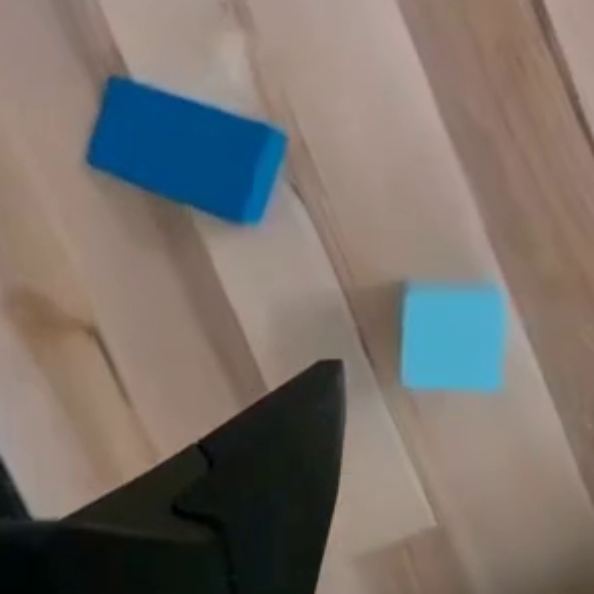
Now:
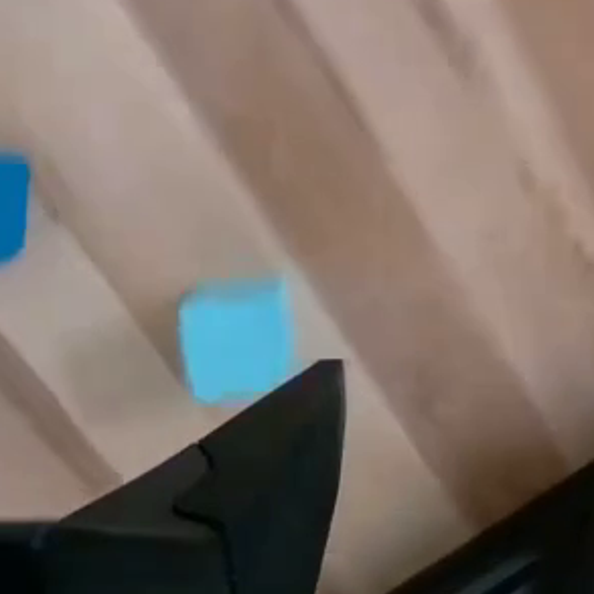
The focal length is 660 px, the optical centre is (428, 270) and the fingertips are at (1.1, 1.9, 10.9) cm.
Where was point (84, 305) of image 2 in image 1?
[305, 278]
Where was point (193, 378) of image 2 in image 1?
[404, 363]
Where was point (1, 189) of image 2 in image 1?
[262, 156]
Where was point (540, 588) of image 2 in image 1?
out of view
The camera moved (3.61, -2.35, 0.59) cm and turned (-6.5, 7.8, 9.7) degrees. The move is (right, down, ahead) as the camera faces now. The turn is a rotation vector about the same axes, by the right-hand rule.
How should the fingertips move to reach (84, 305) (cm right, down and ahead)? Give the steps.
Match in image 1: (305, 278)
Lens distortion: small
Without the rotation = (305, 278) rotated by (6.5, -7.8, -9.7) degrees = (206, 231)
Shift in x = 206 − 84 = 122 px
Pixels from centre = 206 − 428 = -222 px
Depth = (focal length × move right − pixels from centre × move ahead) ÷ shift = (660 × 3.61 − (-222) × 0.59) ÷ 122 = (2382.6 − (-130.98)) ÷ 122 = 2513.58 ÷ 122 = 20.6 cm
Right of the camera = (x − centre x) × depth ÷ focal length = (84 − 428) × 20.6 ÷ 660 = -10.7 cm
Down from the camera = (y − centre y) × depth ÷ focal length = (305 − 270) × 20.6 ÷ 660 = 1.1 cm
From the fingertips = (right, down, depth) − fingertips = (-10.7, 1.1, 20.6) − (1.1, 1.9, 10.9) = (-11.8, -0.8, 9.7) cm
Between the fingers? no
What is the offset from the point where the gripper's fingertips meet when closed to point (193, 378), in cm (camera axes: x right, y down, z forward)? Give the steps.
Match in image 1: (404, 363)
Lens distortion: small
Without the rotation = (404, 363) rotated by (6.5, -7.8, -9.7) degrees = (324, 299)
Shift in x = 324 − 193 = 131 px
Pixels from centre = 324 − 428 = -104 px
Depth = (focal length × move right − pixels from centre × move ahead) ÷ shift = (660 × 3.61 − (-104) × 0.59) ÷ 131 = (2382.6 − (-61.36)) ÷ 131 = 2443.96 ÷ 131 = 18.7 cm
Right of the camera = (x − centre x) × depth ÷ focal length = (193 − 428) × 18.7 ÷ 660 = -6.7 cm
Down from the camera = (y − centre y) × depth ÷ focal length = (378 − 270) × 18.7 ÷ 660 = 3.1 cm
From the fingertips = (right, down, depth) − fingertips = (-6.7, 3.1, 18.7) − (1.1, 1.9, 10.9) = (-7.8, 1.2, 7.8) cm
Between the fingers? no
